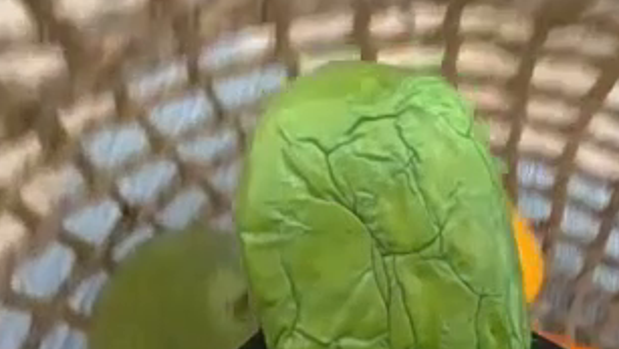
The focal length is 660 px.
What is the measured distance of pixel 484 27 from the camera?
205 millimetres

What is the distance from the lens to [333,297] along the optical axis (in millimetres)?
83

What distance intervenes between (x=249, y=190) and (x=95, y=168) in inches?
5.35

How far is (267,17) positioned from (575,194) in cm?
16.4

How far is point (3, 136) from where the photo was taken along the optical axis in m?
0.173

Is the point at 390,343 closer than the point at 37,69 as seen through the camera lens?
Yes

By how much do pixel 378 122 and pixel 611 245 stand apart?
9.20 inches

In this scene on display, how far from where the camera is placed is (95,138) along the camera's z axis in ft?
0.671

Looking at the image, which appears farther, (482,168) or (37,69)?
(37,69)

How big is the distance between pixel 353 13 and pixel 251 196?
11.4 cm

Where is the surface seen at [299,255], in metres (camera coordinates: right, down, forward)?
(-0.001, 0.011, 0.085)

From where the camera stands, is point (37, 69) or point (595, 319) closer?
point (37, 69)

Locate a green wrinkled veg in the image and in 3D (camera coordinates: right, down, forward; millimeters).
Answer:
(396, 341), at (11, 21, 81)

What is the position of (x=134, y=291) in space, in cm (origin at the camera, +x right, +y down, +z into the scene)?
(-4.8, 3.3, 18.0)

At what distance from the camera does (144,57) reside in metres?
0.176

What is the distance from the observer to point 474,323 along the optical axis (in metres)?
0.082

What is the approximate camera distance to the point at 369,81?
92 mm

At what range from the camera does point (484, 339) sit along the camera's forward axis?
81 millimetres
